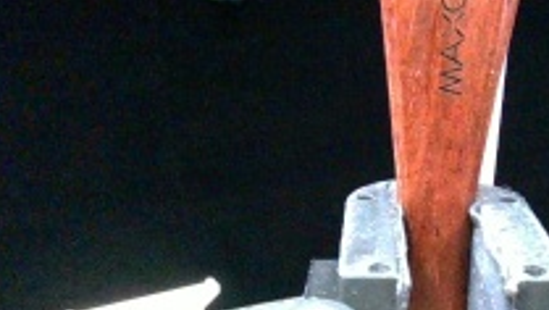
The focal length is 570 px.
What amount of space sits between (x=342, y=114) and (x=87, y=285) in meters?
0.57

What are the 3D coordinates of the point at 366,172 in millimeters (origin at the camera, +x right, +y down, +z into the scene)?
(181, 33, 1106)

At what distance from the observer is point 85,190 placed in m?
1.04

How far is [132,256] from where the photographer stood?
3.648 ft

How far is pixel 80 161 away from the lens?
1.02m

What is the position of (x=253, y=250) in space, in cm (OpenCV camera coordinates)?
(-3.8, 19.0, 114.8)

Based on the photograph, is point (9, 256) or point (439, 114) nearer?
point (439, 114)

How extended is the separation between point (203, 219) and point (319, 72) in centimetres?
34.9

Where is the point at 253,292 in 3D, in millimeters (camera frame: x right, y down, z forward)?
(-40, 286, 1194)

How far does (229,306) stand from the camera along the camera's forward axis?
1198mm

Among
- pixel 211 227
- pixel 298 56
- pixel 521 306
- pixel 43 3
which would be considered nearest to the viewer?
pixel 521 306

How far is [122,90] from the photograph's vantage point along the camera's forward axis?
3.204 ft

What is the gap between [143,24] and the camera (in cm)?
93.7

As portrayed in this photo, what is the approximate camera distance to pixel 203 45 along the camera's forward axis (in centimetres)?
96.5

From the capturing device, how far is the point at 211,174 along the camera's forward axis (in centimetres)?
106.4

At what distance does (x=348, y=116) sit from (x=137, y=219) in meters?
0.42

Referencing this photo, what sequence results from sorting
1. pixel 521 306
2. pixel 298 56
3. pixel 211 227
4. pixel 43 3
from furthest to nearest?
pixel 211 227 > pixel 298 56 > pixel 43 3 > pixel 521 306

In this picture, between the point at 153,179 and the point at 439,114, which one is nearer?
the point at 439,114

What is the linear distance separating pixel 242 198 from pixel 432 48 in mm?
1027

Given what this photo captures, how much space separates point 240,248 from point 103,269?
24.9cm

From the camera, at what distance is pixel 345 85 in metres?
1.03

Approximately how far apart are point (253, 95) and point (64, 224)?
0.40m

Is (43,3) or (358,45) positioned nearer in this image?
(43,3)
